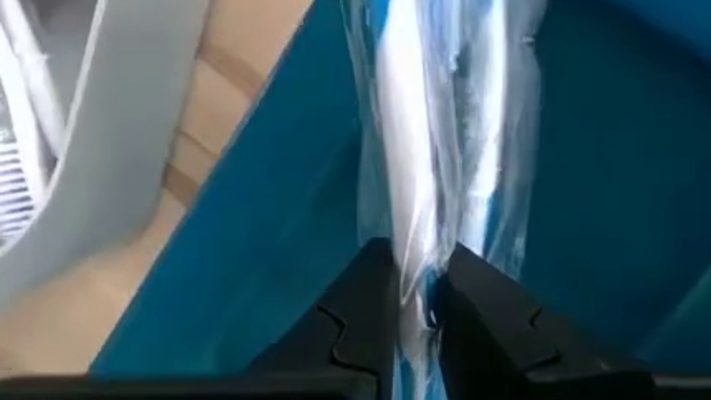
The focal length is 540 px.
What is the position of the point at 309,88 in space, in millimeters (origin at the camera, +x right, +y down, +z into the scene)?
(-11, -26, 123)

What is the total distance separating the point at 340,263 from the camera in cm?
17.5

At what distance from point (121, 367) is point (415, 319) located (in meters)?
0.07

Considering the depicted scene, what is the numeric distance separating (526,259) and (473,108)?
7.3 centimetres

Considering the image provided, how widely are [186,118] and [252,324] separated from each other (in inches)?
2.85

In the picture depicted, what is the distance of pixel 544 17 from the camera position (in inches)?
5.86

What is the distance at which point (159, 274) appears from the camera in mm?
114

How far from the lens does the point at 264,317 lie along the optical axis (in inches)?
7.22

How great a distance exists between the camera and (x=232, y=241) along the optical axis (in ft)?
0.47

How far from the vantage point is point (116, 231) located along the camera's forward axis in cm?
16.7

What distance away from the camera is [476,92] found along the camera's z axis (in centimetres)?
10.1

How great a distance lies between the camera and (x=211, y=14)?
17.2cm

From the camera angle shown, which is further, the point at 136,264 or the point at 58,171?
the point at 136,264

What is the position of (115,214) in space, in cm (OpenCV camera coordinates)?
(-7.1, 0.4, 16.0)

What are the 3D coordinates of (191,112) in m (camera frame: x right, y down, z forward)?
(-0.055, -0.029, 0.179)

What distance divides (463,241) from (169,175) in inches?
4.59

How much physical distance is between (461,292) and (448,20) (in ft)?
0.16

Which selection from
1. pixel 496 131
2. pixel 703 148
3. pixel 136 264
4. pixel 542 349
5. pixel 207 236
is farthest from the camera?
pixel 136 264

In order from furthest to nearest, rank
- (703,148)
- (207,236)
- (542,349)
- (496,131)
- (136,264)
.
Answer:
1. (136,264)
2. (703,148)
3. (207,236)
4. (496,131)
5. (542,349)

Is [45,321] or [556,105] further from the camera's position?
[45,321]

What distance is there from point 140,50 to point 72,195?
4.1 cm

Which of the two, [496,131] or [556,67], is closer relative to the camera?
[496,131]

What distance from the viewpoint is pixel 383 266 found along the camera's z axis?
9.0cm
